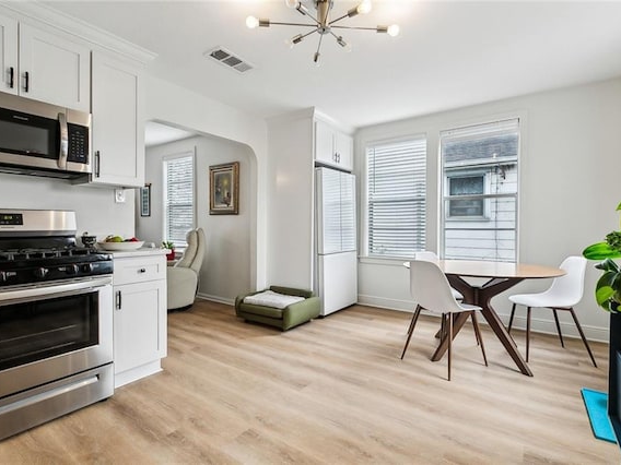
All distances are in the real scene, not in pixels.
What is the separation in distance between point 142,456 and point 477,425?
182 cm

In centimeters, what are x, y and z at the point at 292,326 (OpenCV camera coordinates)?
(-20, 104, 371)

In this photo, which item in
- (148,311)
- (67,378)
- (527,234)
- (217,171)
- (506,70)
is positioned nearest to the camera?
(67,378)

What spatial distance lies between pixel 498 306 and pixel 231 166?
3.96m

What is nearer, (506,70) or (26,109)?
(26,109)

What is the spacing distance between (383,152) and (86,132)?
11.8 feet

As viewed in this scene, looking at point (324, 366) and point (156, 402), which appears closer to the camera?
point (156, 402)

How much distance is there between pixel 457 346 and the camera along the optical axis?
319 cm

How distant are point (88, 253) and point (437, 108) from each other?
3.91 metres

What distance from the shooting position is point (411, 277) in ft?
9.33

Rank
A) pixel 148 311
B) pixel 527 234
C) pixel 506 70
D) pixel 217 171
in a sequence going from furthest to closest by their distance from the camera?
pixel 217 171, pixel 527 234, pixel 506 70, pixel 148 311

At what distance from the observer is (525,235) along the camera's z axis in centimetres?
374

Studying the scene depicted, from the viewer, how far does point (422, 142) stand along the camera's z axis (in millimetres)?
4433

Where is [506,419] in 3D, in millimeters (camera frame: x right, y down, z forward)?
(1161, 1110, 2002)

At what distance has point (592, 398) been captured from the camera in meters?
2.21

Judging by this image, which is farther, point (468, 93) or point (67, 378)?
point (468, 93)

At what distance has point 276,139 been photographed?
4449 mm

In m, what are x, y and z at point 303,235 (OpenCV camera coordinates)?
(-0.09, 0.03, 4.22)

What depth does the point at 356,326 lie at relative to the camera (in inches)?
151

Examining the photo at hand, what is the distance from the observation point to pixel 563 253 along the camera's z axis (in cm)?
353

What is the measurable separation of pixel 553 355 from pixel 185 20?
399 cm

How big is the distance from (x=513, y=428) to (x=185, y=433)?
72.5 inches

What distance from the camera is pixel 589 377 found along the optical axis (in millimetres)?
2551
